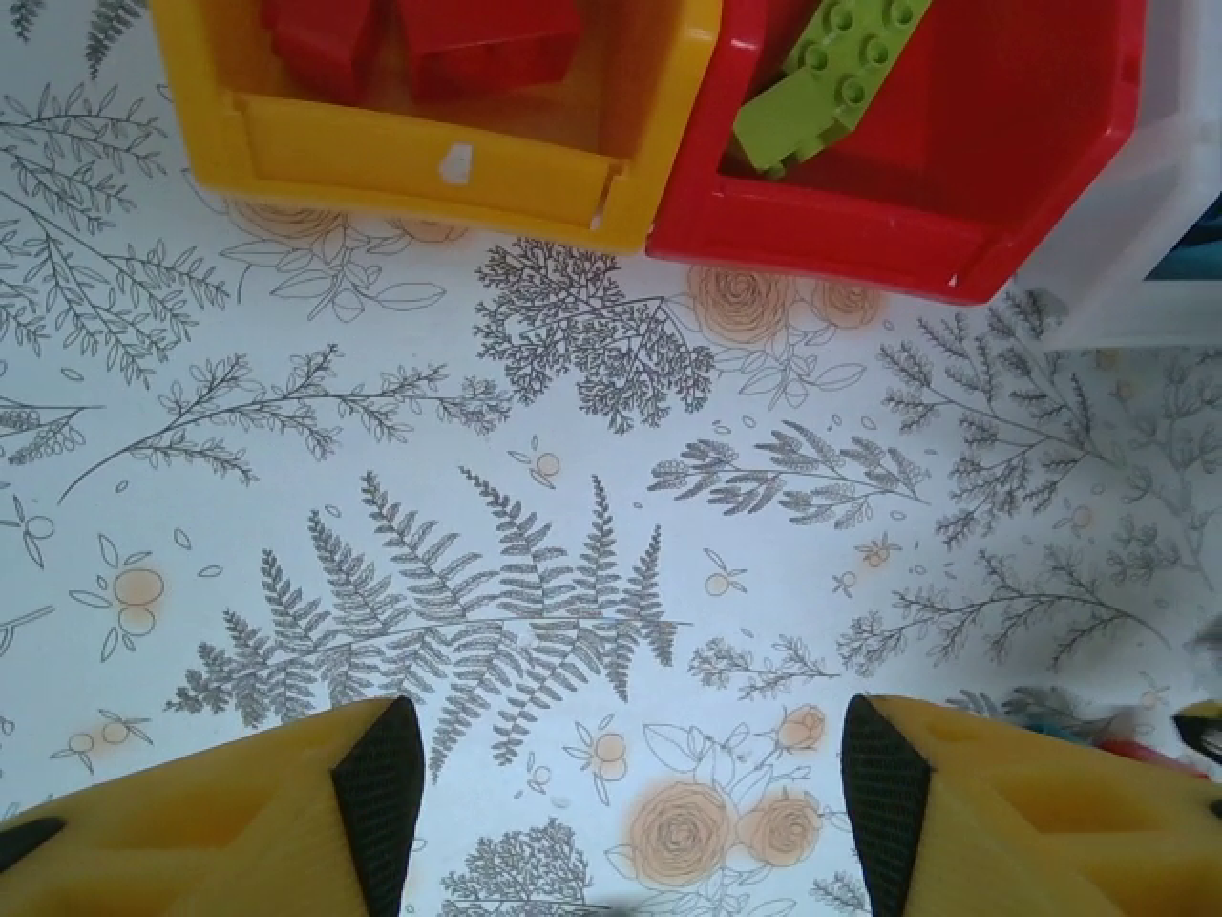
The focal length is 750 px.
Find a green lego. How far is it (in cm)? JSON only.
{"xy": [850, 46], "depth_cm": 23.9}
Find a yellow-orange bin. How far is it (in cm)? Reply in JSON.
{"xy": [566, 161], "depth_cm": 19.5}
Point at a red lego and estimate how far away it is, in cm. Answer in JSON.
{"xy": [468, 46], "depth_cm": 19.9}
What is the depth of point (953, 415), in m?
0.282
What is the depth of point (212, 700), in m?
0.223
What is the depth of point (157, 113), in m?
0.210
